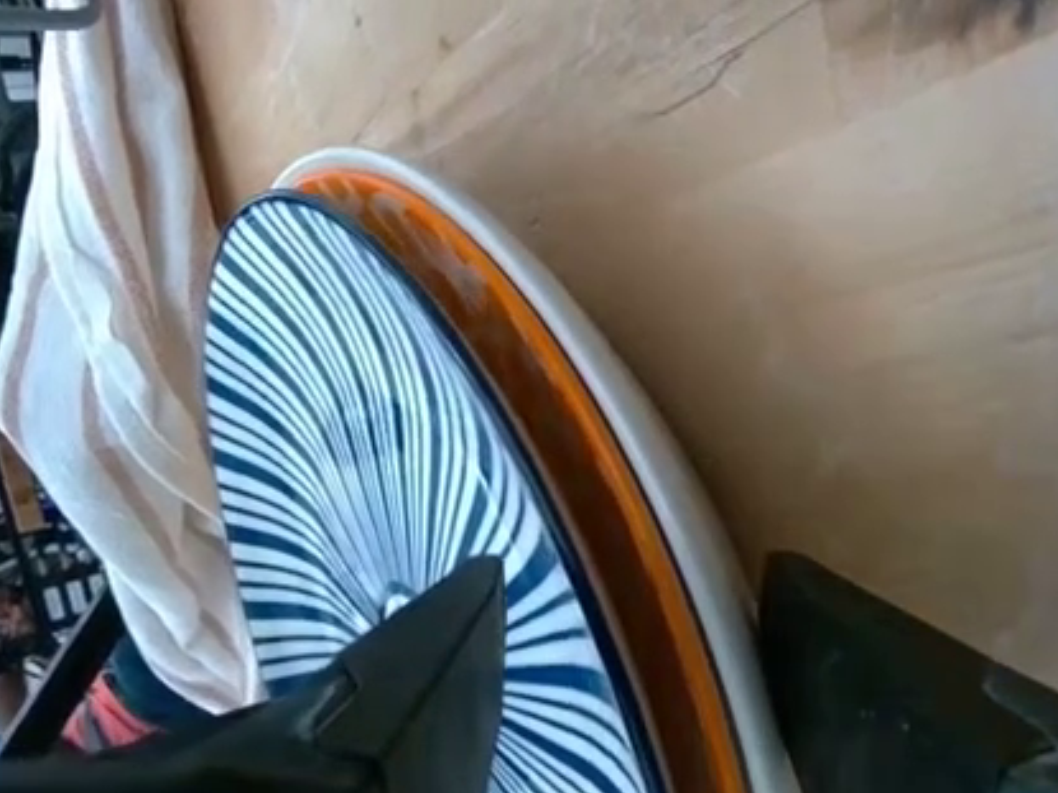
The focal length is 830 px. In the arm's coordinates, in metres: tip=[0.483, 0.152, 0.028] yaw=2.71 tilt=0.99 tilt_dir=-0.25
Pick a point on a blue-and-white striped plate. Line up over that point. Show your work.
Blue-and-white striped plate: at (378, 485)
Where the gripper would land: (652, 590)
Gap right in the picture ~ -0.073 m
Gap up in the picture ~ -0.018 m (measured parallel to the ground, though from here the point appears above the landing spot)
Picture right, in the arm's axes = (cos(yaw), sin(yaw)) = (cos(2.71), sin(2.71)) = (-0.908, 0.418)
Picture up, in the arm's axes = (-sin(yaw), cos(yaw)) = (-0.418, -0.908)
Move = gap right * picture right + gap up * picture up = -0.073 * (-0.908, 0.418) + (-0.018) * (-0.418, -0.908) = (0.074, -0.014) m
Target = tip + move = (0.483, 0.152) + (0.074, -0.014) = (0.557, 0.138) m
Length of the move = sqrt(0.074**2 + (-0.014)**2) = 0.075 m
Already lined up (within 0.02 m)? 0.075 >= 0.02, so no
